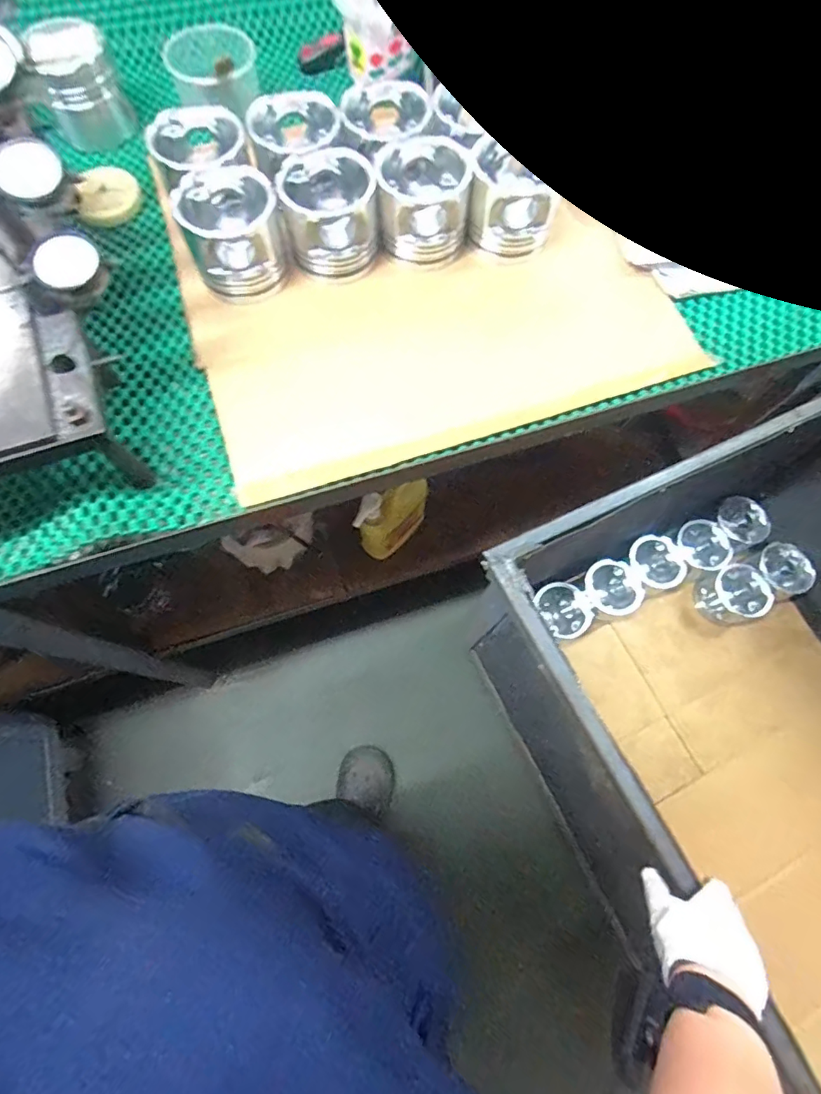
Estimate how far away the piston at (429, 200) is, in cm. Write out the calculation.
Opposite edges: (423, 135), (423, 265)
Actual size ≈ 16.4 cm
Apparent size = 265 − 135 = 130 px
Focal length ≈ 500 px
Depth = focal length × actual size / apparent size = 500 × 16.4 / 130 = 63.1 cm
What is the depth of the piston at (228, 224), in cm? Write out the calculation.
Opposite edges: (228, 165), (229, 299)
Actual size ≈ 16.3 cm
Apparent size = √((229 − 228)² + (299 − 165)²) = 134 px
Depth = focal length × actual size / apparent size = 500 × 16.3 / 134 = 60.8 cm
